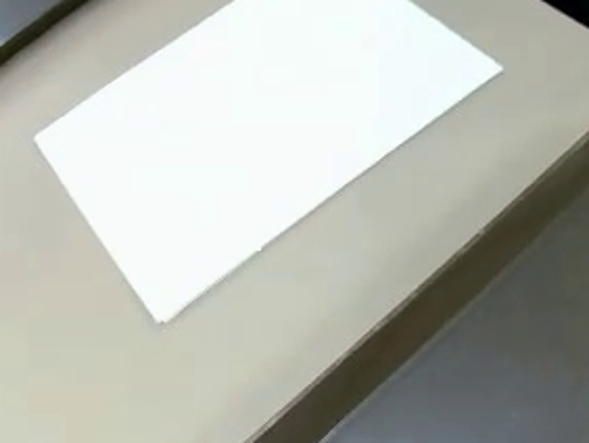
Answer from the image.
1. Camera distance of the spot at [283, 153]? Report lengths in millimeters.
521 mm
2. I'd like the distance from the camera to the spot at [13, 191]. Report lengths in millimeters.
562 mm
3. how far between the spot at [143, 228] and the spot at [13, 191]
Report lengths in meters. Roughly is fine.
0.13 m
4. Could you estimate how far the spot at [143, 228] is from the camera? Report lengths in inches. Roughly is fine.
20 in
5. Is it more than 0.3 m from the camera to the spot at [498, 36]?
yes
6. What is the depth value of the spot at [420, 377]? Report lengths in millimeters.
413 mm
